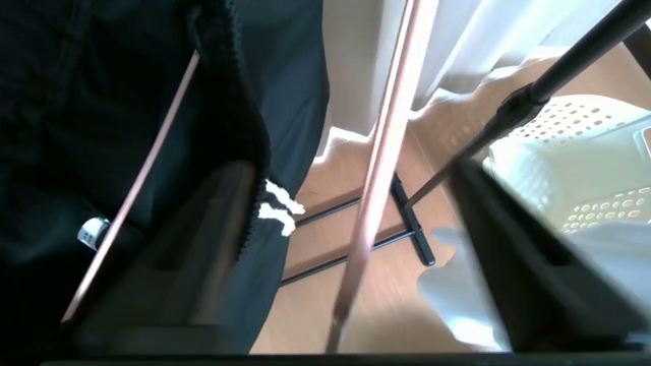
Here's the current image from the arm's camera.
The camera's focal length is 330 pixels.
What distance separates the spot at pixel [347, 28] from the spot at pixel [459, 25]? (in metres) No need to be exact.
0.28

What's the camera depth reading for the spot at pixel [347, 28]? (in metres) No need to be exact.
0.59

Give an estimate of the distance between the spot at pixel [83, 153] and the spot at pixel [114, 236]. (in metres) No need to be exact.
0.04

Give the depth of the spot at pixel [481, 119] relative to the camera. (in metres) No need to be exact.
1.20

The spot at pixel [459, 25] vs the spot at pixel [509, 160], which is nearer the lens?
spot at pixel [459, 25]

